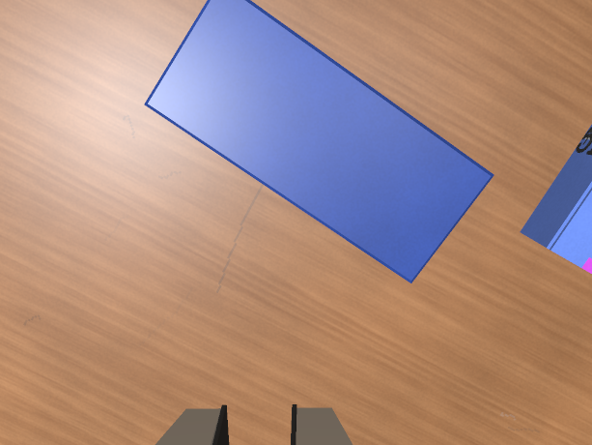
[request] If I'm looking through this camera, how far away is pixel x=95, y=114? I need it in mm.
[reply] 170 mm
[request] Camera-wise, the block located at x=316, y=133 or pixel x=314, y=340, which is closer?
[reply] the block located at x=316, y=133
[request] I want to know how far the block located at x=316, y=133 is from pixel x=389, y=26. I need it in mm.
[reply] 45 mm
